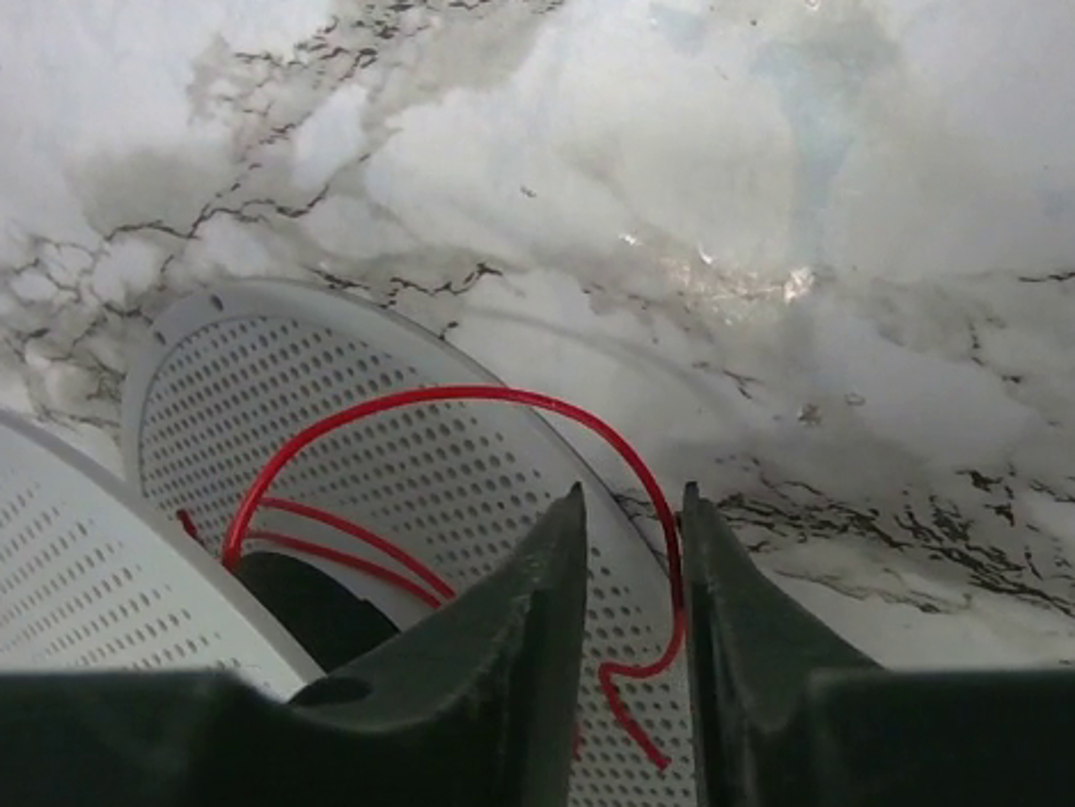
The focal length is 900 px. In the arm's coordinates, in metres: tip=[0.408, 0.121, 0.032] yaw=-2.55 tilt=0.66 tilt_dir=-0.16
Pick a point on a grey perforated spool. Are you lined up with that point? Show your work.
Grey perforated spool: at (244, 363)
Spot straight below the gripper: (679, 474)
Error right in the image ≈ -0.116 m
Error up in the image ≈ -0.001 m
Image right, in the arm's axes = (cos(yaw), sin(yaw)) = (cos(-2.55), sin(-2.55)) = (-0.830, -0.558)
Image up, in the arm's axes = (-sin(yaw), cos(yaw)) = (0.558, -0.830)
Move = error right * image right + error up * image up = -0.116 * (-0.830, -0.558) + (-0.001) * (0.558, -0.830) = (0.096, 0.066) m
Target = tip + move = (0.408, 0.121) + (0.096, 0.066) = (0.504, 0.187) m
Distance to move = sqrt(0.096^2 + 0.066^2) = 0.116 m
Lined up (within 0.02 m)? 0.116 >= 0.02, so no
